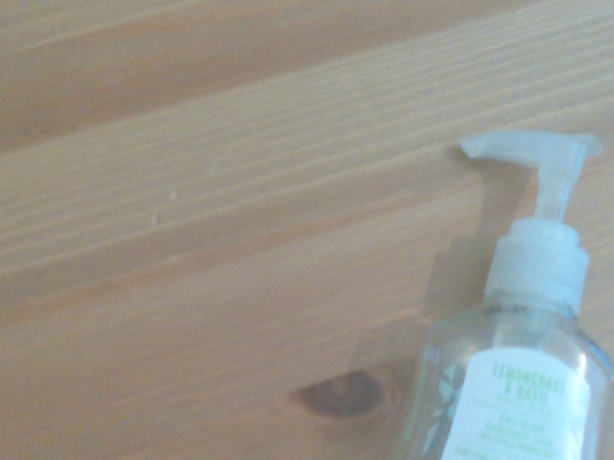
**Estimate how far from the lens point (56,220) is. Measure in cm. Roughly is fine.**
Somewhere near 26 cm.

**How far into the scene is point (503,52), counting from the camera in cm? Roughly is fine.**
28 cm from the camera.

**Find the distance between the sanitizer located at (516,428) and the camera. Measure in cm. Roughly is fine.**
Approximately 21 cm.

